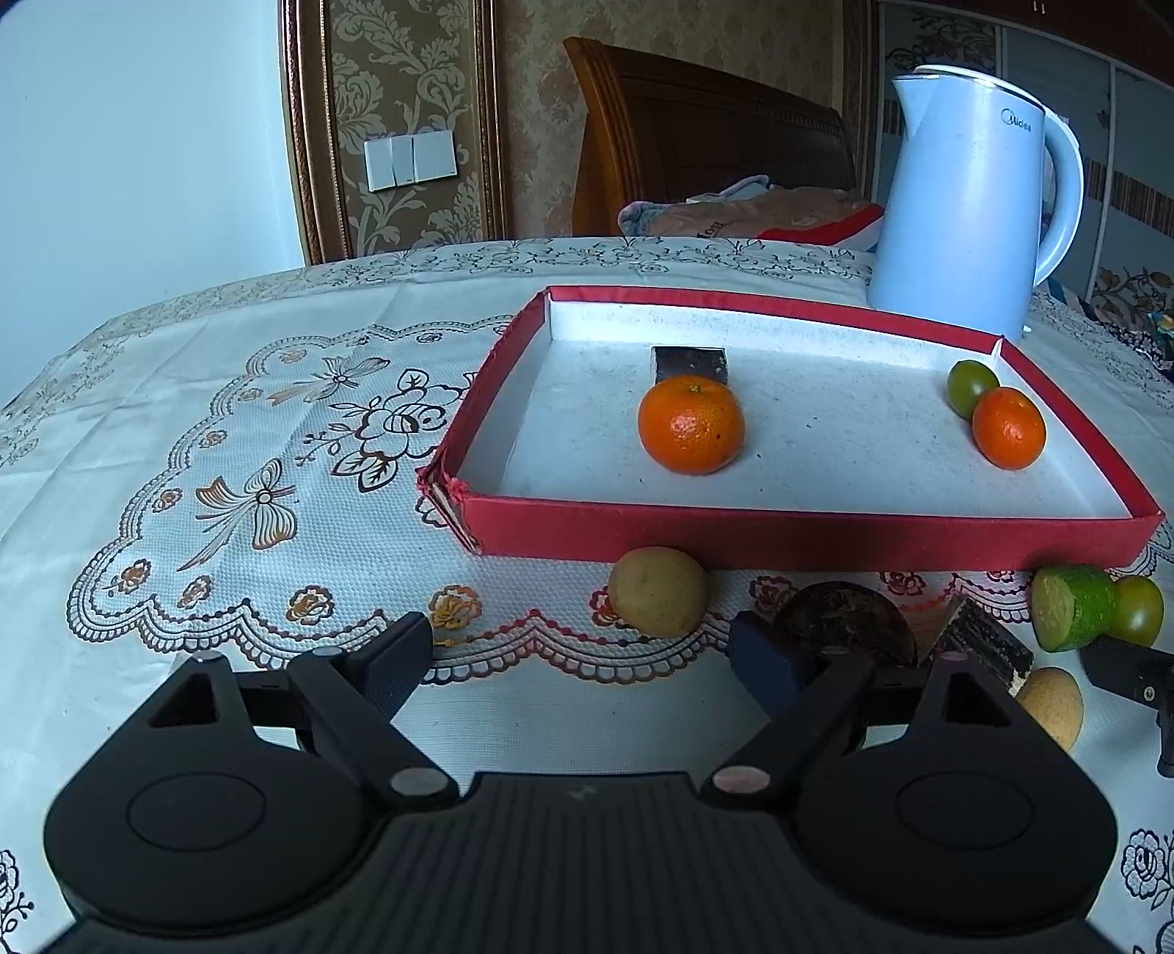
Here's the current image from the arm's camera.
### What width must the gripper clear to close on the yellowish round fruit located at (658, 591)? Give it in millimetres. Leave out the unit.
30

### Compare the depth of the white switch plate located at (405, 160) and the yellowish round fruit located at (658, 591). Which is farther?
white switch plate

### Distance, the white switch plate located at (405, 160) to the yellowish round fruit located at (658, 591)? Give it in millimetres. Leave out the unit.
907

